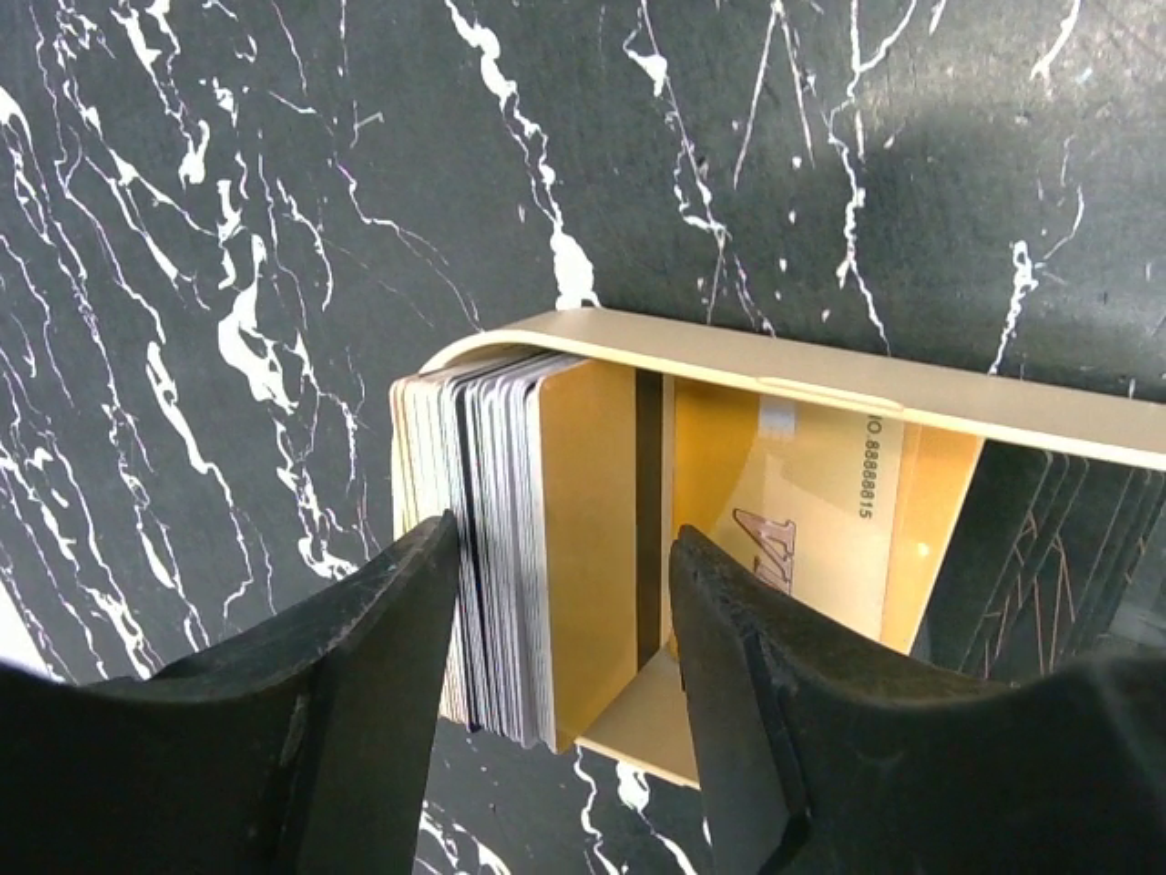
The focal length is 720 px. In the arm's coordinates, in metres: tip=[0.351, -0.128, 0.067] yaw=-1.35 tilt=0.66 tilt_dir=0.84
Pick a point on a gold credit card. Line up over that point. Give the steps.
Gold credit card: at (787, 482)
Going straight down, the gripper lands at: (560, 533)
Error right in the image ~ 0.040 m
Error up in the image ~ 0.004 m
Image right, in the arm's axes = (cos(yaw), sin(yaw)) = (cos(-1.35), sin(-1.35)) = (0.219, -0.976)
Image up, in the arm's axes = (-sin(yaw), cos(yaw)) = (0.976, 0.219)
Move = error right * image right + error up * image up = 0.040 * (0.219, -0.976) + 0.004 * (0.976, 0.219) = (0.013, -0.038) m
New position = tip + move = (0.351, -0.128) + (0.013, -0.038) = (0.364, -0.166) m
Distance to move = sqrt(0.013**2 + (-0.038)**2) = 0.040 m
Lined up before the move (within 0.02 m)? 0.040 >= 0.02, so no
